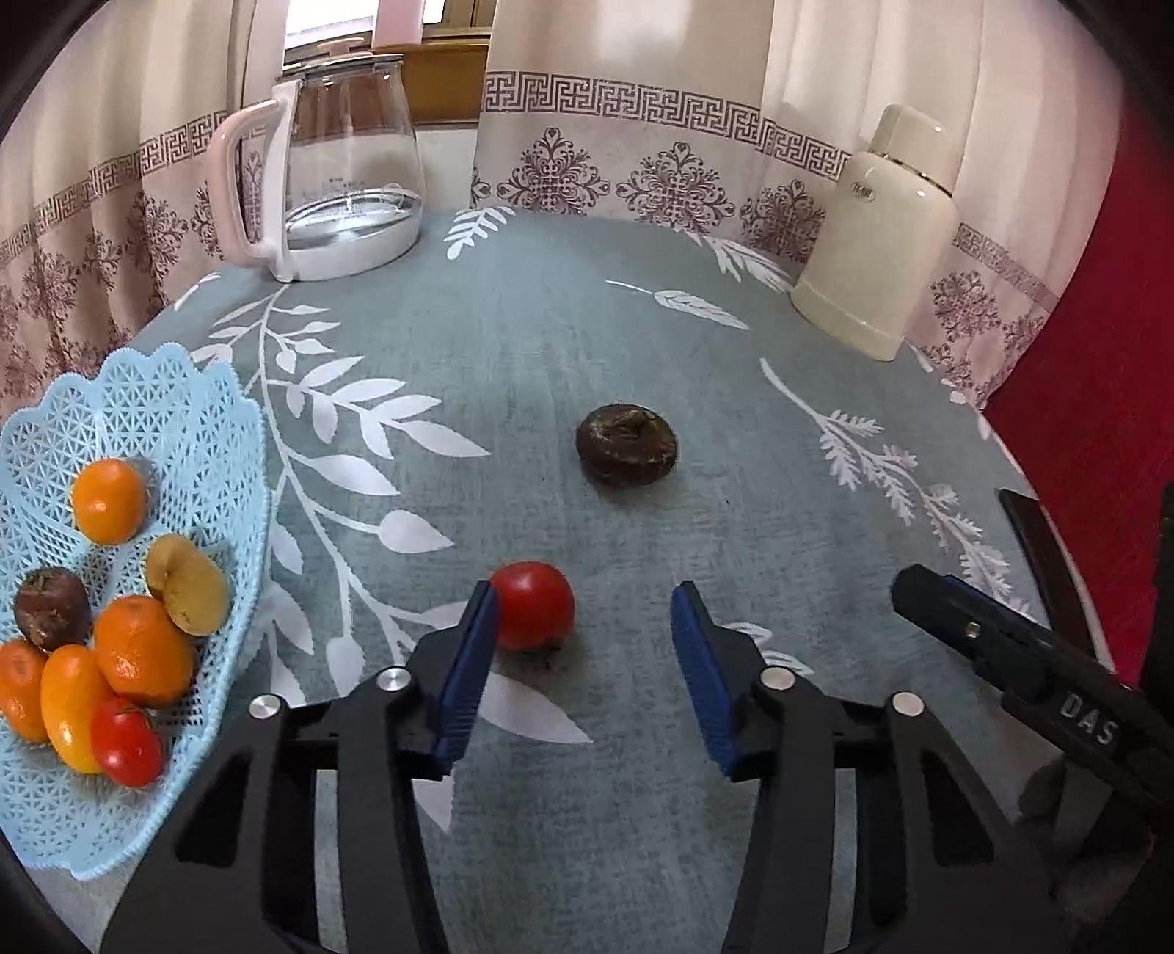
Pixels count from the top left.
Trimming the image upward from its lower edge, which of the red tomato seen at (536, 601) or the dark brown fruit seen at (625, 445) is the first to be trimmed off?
The red tomato.
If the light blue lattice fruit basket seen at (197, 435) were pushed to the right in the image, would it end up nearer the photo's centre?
Yes.
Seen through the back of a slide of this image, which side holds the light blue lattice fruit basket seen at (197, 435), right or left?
Right.
